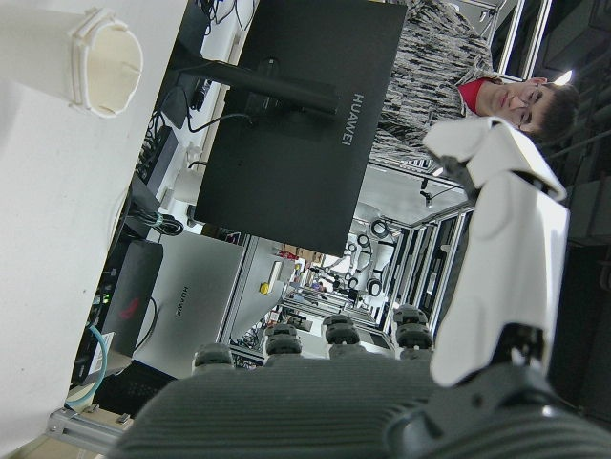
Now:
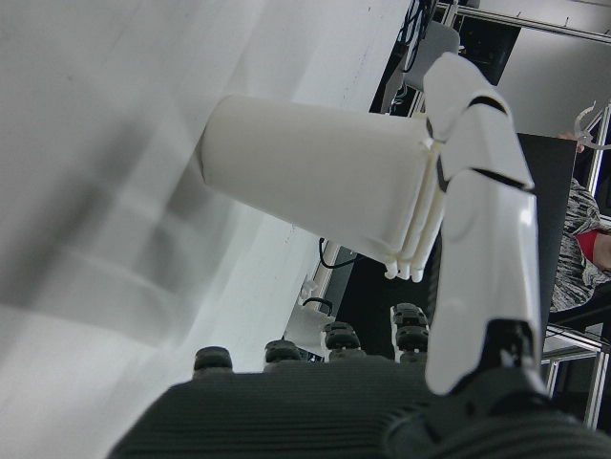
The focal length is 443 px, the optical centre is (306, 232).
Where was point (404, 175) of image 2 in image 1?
[60, 51]
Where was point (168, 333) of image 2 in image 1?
out of view
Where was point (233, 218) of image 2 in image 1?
[17, 86]
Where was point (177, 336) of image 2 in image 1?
out of view
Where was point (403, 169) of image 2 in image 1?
[59, 48]
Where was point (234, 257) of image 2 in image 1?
[31, 115]
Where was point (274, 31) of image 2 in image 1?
out of view
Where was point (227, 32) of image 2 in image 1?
out of view
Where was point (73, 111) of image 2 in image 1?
out of view
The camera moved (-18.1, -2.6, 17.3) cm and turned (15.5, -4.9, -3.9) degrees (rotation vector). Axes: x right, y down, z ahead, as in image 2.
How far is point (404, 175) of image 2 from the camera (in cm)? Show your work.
Match in image 1: (60, 51)
Lens distortion: small
With the camera's turn undone = (60, 51) rotated by (-15.5, 4.9, 3.9) degrees = (130, 171)
Disparity in x = 130 - 404 = -274 px
Pixels from centre = 130 - 306 = -176 px
Depth = (focal length × move right - pixels from centre × move ahead) / disparity = (443 × (-18.1) - (-176) × 17.3) / (-274) = (-8018.3 - (-3044.8)) / (-274) = -4973.5 / (-274) = 18.2 cm
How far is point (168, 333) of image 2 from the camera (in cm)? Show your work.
Match in image 1: out of view, so can't triangulate
Depth ≈ 24.8 cm
